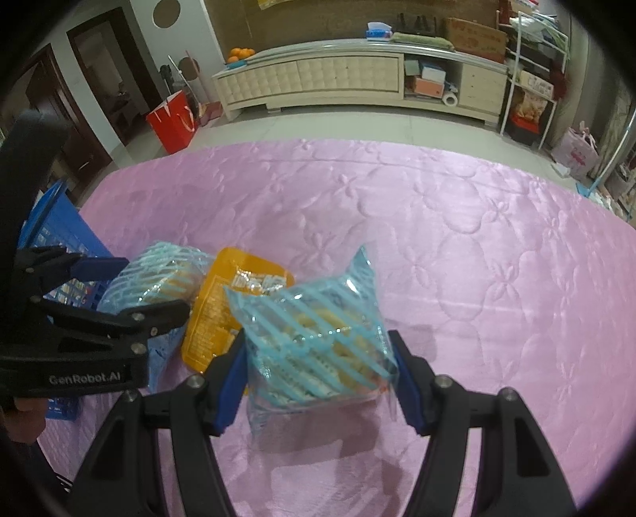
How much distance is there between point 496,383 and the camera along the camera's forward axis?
0.357ft

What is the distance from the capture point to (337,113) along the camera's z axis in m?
1.15

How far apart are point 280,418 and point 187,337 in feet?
0.28

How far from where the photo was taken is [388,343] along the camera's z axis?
0.301ft

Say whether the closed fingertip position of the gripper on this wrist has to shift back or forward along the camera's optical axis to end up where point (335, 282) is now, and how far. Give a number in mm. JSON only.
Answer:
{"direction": "back", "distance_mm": 23}

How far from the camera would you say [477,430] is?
98 millimetres

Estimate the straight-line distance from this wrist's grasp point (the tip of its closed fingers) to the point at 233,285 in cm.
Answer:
7.2

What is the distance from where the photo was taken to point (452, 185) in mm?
192

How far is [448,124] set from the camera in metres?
0.98

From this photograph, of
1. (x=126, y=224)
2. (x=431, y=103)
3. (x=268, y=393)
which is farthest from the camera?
(x=431, y=103)

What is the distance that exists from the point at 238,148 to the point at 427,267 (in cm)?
27.2

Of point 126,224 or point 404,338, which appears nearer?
point 404,338

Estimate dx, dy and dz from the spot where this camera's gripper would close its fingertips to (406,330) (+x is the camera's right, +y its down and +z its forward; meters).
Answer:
(0.053, 0.000, 0.010)

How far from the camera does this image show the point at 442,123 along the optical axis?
3.256 ft

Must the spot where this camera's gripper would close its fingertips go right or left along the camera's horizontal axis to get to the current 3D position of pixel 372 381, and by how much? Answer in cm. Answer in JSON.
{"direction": "right", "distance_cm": 2.0}

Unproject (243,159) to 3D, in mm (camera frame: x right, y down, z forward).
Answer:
(-92, -136, 265)

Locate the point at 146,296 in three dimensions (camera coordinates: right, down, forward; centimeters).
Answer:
(-11.2, 1.7, 12.8)

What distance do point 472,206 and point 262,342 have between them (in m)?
0.20

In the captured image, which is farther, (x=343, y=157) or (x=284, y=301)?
(x=343, y=157)

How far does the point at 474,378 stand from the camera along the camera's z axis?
0.12 meters

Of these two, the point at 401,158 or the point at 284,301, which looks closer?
the point at 284,301

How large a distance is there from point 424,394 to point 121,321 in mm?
128

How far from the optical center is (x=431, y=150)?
0.722ft

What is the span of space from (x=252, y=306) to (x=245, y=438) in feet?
0.29

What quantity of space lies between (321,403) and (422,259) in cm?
12.1

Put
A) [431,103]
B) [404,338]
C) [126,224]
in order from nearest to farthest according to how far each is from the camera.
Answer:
[404,338]
[126,224]
[431,103]

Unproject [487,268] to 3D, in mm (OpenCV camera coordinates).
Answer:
(124, -2, 148)
